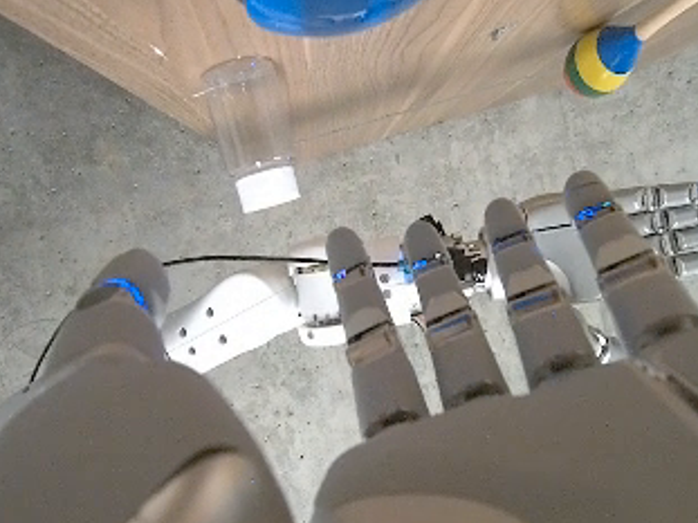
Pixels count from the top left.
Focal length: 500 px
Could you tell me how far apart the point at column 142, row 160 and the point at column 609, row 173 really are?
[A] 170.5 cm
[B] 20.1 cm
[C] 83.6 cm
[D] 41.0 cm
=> C
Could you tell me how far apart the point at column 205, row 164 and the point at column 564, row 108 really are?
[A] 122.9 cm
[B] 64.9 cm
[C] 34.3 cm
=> B
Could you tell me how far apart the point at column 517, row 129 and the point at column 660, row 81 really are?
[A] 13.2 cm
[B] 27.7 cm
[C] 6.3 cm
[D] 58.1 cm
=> B
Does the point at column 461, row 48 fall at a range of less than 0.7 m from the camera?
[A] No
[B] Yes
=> B
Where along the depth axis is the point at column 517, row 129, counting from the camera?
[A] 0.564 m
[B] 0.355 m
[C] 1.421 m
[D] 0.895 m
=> D
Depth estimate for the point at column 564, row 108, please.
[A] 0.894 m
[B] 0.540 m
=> A
